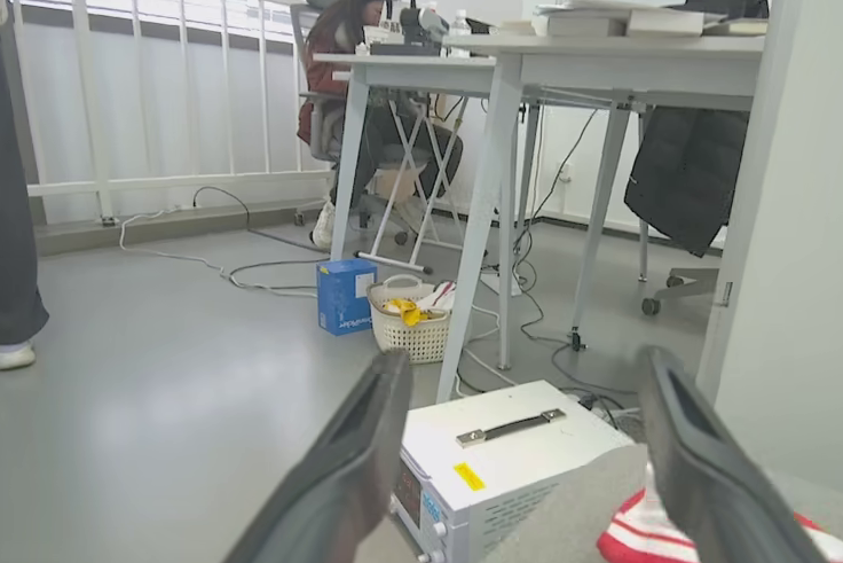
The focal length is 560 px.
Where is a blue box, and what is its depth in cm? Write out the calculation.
Pixel: (345, 275)
Edge pixels: (346, 259), (346, 334)
Span in pixels = 334 − 259 = 75 px
Real span ≈ 20.2 cm
Depth = focal length × real span / span in pixels = 560 × 20.2 / 75 = 150.8 cm
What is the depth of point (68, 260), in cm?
202.0
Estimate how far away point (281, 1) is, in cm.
240.1
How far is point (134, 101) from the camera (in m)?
2.129
